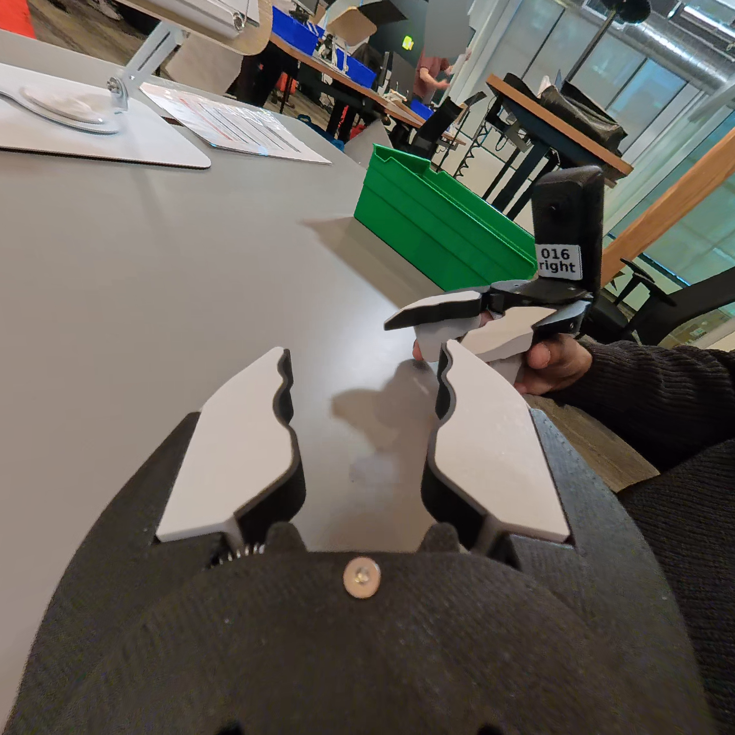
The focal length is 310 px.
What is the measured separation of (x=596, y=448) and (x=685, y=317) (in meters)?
0.832

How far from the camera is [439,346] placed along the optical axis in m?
0.283

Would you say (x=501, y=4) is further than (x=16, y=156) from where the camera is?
Yes

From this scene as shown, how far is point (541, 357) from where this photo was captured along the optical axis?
0.222 metres

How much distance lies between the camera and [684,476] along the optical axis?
266mm

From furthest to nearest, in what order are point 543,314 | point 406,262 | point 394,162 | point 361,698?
point 406,262, point 394,162, point 543,314, point 361,698

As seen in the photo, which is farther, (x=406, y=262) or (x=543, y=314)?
(x=406, y=262)

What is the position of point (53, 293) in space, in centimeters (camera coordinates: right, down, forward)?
(-18.9, -4.5, 18.6)

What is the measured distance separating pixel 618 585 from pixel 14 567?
0.600 feet

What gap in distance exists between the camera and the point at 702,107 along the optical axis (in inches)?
161.57

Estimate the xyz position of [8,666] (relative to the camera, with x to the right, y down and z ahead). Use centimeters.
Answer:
(-11.4, 9.5, 9.8)

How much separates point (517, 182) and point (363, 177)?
1260mm

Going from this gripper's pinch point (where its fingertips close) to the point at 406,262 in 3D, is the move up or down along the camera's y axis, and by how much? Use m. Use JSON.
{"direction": "up", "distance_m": 0.155}

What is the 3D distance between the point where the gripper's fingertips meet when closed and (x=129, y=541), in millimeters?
105

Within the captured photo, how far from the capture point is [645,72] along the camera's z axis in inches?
182.41

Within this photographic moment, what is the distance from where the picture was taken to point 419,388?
287mm

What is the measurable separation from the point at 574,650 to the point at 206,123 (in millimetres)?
658

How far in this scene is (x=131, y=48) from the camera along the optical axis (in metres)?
2.765

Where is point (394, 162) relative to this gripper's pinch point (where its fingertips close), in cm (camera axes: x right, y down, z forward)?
(3.8, -27.1, 27.9)

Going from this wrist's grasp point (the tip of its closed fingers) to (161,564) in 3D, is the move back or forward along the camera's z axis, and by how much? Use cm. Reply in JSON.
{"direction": "back", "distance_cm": 8.9}

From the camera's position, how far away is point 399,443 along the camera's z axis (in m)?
0.233

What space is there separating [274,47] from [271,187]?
2314mm

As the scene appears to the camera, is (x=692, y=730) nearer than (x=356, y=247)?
Yes

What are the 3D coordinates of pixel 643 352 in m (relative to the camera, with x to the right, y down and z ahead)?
(0.289, -0.016, 0.323)

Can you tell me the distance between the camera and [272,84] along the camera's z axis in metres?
2.142

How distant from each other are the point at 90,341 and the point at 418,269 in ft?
1.340

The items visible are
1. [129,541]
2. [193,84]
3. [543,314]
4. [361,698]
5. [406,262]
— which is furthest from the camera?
[193,84]
